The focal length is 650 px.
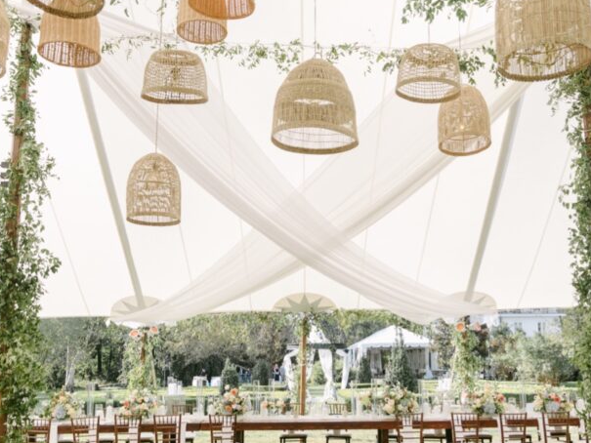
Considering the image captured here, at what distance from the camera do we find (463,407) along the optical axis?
8843 millimetres

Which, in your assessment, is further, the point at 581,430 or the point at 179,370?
the point at 179,370

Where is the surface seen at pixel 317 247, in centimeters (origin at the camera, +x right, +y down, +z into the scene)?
(21, 24, 599)

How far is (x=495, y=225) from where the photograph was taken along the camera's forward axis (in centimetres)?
837

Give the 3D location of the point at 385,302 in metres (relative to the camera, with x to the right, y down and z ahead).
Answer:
(1.01, 0.92, 7.25)

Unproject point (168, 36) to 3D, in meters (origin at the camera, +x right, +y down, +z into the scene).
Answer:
(-1.04, -1.51, 5.43)

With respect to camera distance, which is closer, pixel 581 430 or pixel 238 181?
pixel 238 181

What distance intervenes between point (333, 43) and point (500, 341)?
19.5 m

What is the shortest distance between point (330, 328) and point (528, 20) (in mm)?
20480

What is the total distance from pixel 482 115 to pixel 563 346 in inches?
734

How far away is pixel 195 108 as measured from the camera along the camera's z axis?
5.62 m

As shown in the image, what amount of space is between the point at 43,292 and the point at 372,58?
3.68m

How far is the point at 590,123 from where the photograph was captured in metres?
5.11

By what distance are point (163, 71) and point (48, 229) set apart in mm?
4461

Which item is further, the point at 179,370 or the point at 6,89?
the point at 179,370

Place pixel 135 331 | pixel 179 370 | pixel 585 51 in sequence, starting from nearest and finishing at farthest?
pixel 585 51 → pixel 135 331 → pixel 179 370

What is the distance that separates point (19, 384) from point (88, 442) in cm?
318

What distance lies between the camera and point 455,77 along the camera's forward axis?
14.1ft

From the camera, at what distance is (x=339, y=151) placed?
3.76 metres

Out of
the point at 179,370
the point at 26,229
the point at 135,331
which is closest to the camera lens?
the point at 26,229

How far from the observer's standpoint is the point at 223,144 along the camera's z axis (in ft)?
18.6

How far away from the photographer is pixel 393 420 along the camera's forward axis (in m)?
7.59

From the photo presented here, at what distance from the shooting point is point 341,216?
6.01 meters
